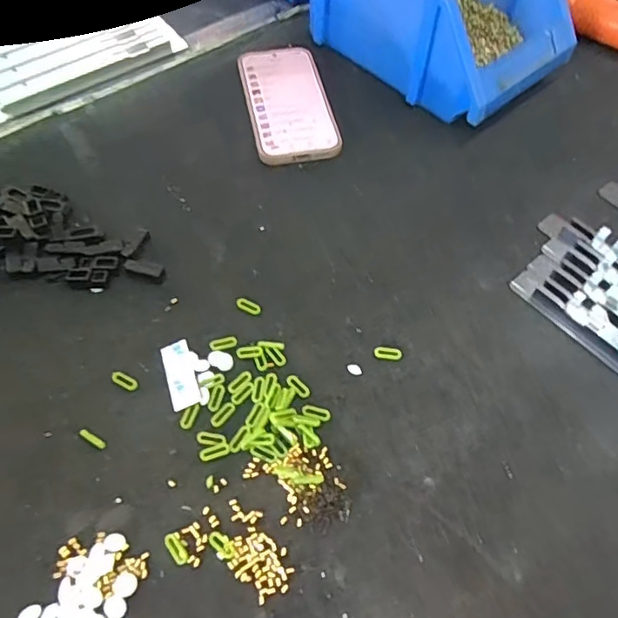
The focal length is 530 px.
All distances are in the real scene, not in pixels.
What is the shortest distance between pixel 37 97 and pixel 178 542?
443 millimetres

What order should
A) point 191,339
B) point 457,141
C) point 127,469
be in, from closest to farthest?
point 127,469
point 191,339
point 457,141

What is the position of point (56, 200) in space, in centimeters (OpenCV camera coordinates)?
(-21.4, -9.2, 45.2)

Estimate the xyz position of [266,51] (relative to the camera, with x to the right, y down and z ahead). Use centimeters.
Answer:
(-4.4, -27.0, 56.0)

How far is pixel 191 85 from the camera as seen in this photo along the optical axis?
21.39 inches

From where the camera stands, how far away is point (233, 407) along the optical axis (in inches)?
14.45

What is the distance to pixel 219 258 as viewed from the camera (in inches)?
17.15

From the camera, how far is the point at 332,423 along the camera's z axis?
1.189 feet

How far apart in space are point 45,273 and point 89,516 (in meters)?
0.191

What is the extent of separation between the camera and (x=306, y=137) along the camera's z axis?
49.8cm

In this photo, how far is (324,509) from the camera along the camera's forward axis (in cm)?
33.1

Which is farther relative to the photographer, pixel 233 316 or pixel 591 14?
pixel 591 14

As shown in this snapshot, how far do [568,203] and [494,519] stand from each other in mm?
286

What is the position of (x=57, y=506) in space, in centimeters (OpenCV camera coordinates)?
(-15.6, 12.2, 33.1)

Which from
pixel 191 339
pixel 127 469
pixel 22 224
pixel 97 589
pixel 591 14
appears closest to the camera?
pixel 97 589

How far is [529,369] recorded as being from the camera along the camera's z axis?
384 mm

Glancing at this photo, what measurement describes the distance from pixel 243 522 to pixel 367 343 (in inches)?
5.95

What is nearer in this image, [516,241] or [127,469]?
[127,469]

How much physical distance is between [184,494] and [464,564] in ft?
0.573

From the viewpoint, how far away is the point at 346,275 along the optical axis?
423 mm

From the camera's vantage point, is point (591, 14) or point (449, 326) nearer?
point (449, 326)

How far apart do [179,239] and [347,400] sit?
0.639 feet

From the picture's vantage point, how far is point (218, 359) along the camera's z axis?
386mm
